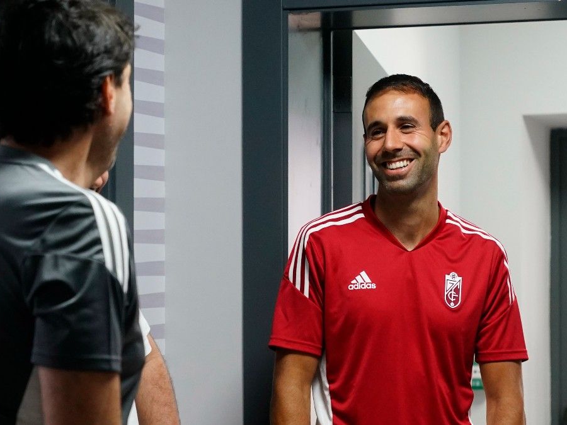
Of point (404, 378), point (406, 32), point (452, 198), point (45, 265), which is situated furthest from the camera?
point (452, 198)

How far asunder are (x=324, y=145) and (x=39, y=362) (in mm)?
1493

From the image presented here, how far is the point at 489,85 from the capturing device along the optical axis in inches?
154

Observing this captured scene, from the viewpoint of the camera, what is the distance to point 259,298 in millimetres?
1802

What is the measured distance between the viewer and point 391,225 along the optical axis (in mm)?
1709

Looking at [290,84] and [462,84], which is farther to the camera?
[462,84]

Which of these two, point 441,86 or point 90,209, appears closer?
point 90,209

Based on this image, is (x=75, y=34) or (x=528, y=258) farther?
(x=528, y=258)

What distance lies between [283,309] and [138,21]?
662 mm

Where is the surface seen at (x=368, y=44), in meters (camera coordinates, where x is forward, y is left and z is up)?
(2.44, -0.24, 0.48)

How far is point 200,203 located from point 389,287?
1.52ft

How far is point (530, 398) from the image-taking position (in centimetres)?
388

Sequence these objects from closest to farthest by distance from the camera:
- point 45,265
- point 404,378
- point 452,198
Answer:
point 45,265, point 404,378, point 452,198

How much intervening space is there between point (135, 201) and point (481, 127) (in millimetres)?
2495

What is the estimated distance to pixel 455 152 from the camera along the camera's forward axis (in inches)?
149

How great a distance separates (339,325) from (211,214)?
40 cm

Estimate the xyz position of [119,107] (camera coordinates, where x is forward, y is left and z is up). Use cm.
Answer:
(80, 15, 10)

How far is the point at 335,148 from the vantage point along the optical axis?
2.17 metres

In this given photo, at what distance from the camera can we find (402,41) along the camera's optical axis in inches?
115

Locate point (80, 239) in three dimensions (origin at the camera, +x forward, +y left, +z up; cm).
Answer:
(70, 17, -2)

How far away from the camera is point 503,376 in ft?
5.42

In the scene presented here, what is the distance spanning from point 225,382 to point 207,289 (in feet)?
0.67

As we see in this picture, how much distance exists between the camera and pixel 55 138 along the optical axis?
76 centimetres
